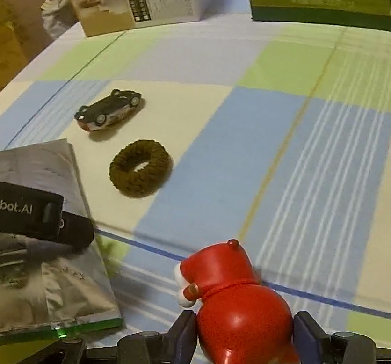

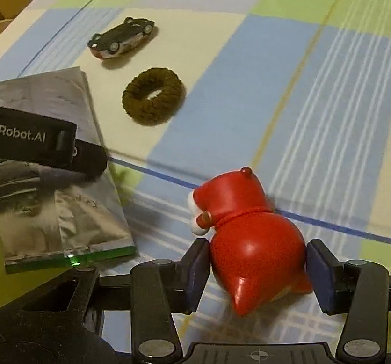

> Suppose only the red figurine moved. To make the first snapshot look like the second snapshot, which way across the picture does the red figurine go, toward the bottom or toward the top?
toward the top
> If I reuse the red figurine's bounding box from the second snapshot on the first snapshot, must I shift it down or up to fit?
down
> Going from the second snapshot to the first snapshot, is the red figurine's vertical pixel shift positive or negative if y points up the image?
negative
